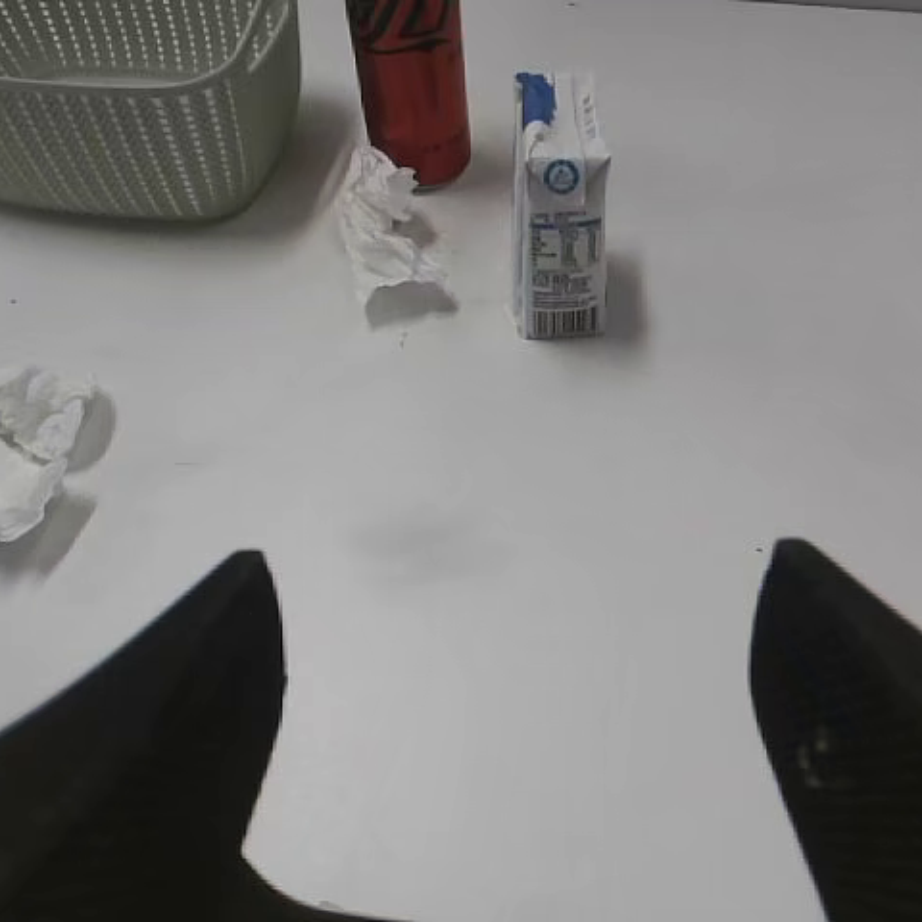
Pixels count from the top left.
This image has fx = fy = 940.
To put a marker next to the milk on the side farthest from the tissue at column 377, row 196, should it go on the left or right of the milk in the photo?
a. right b. left
a.
Turned a quarter turn clockwise, would the milk sit above the tissue in the picture?
a. no b. yes
a.
